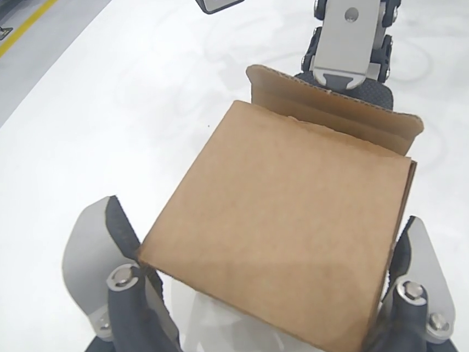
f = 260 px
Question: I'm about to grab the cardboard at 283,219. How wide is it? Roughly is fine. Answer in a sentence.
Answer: Width-wise, the cardboard at 283,219 comes in at 8 cm.

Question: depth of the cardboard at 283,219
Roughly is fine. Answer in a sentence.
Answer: The camera is separated from the cardboard at 283,219 by 10 cm.

